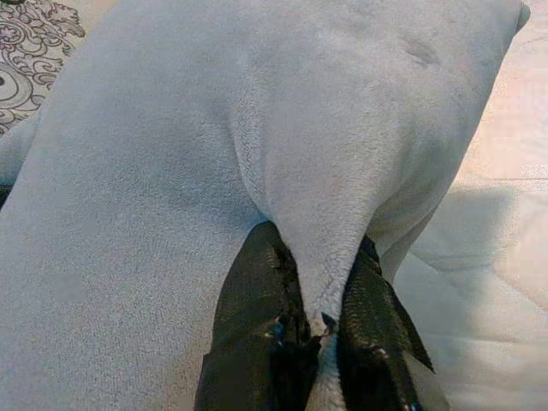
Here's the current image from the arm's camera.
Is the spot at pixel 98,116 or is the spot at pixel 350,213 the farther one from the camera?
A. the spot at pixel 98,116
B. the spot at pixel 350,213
A. the spot at pixel 98,116
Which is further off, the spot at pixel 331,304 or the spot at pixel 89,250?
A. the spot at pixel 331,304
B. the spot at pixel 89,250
B. the spot at pixel 89,250
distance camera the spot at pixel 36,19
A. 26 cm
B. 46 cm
B. 46 cm
